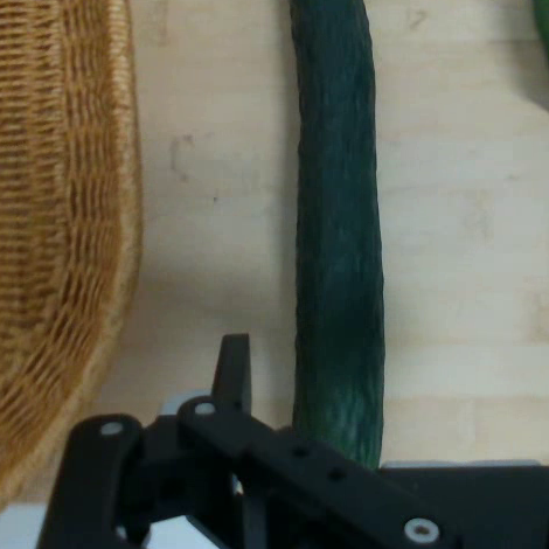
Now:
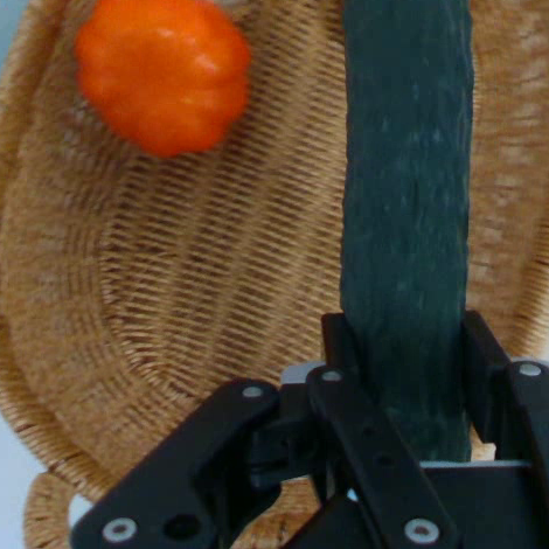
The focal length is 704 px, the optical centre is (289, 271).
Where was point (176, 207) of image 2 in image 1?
out of view
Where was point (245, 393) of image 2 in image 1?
on the gripper
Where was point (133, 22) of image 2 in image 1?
out of view
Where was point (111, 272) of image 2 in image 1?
out of view
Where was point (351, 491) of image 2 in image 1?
on the gripper
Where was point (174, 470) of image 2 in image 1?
on the gripper
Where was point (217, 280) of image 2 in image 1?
out of view
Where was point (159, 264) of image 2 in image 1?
out of view
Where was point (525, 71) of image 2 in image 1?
out of view
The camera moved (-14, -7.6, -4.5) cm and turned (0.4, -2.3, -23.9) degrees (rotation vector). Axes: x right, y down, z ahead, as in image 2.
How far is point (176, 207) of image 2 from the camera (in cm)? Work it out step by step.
Same point in image 1: out of view, so can't triangulate
Depth by eye ≈ 38.5 cm
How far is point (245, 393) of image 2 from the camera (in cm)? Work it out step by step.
Same point in image 1: it moves with the camera, so can't triangulate
Depth by eye ≈ 14.5 cm
